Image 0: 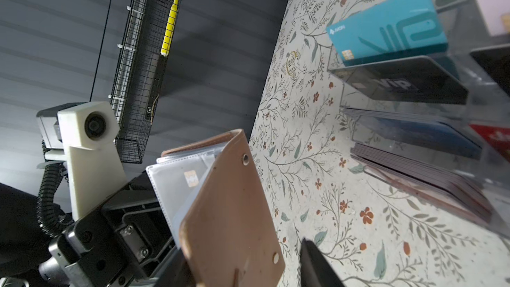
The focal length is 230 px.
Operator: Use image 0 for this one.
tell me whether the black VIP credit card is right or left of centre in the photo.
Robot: right
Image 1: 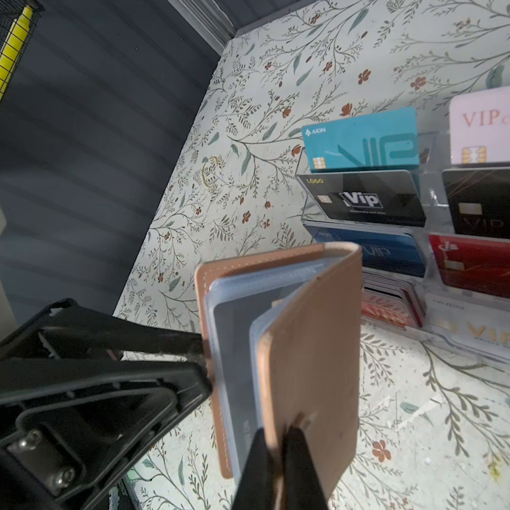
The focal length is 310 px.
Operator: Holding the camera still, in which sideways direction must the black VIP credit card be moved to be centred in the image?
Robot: left
